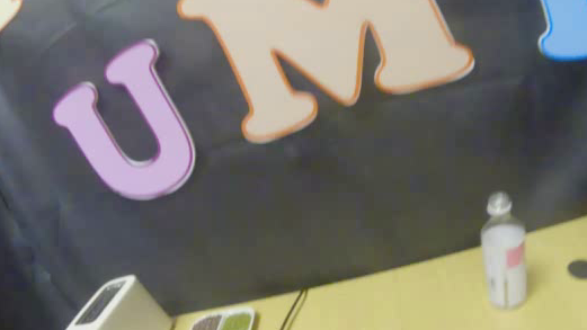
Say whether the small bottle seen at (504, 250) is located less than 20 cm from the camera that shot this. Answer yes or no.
No
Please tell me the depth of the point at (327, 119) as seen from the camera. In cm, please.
56 cm
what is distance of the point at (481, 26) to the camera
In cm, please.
48 cm
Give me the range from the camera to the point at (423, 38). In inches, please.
20 in
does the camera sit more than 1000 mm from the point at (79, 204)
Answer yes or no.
No
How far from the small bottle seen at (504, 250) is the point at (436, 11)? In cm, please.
40 cm
